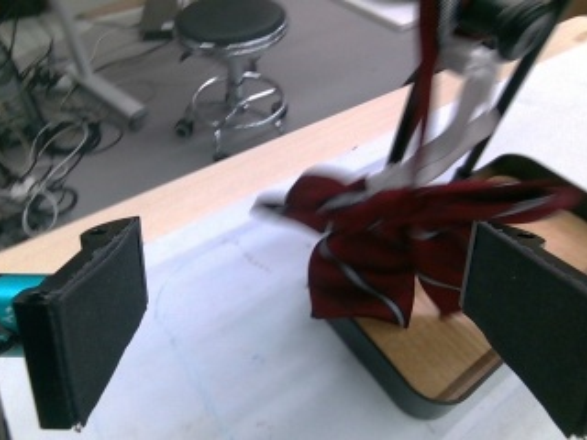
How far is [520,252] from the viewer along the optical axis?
0.08 meters

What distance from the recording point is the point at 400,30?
2.05 meters

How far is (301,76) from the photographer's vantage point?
1.73 metres

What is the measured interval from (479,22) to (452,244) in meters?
0.11

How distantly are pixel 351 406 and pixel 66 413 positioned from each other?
6.90 inches

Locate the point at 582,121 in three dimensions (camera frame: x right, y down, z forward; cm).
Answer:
(27.1, -9.2, 39.3)

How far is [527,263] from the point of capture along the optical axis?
82mm

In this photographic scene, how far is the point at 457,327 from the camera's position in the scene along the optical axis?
23.9cm

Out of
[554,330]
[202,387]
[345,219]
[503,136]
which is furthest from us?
[503,136]

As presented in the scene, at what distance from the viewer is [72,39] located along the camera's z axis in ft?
4.63

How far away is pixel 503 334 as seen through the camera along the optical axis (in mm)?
88

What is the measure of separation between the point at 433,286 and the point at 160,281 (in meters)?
0.17

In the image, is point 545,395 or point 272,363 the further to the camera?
point 272,363

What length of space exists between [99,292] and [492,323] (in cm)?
8.4

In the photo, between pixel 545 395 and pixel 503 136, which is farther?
pixel 503 136

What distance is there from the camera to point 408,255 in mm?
194

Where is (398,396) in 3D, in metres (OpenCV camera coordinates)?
(0.053, 0.090, 0.207)

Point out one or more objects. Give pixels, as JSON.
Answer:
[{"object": "bow tie", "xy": [387, 242]}]
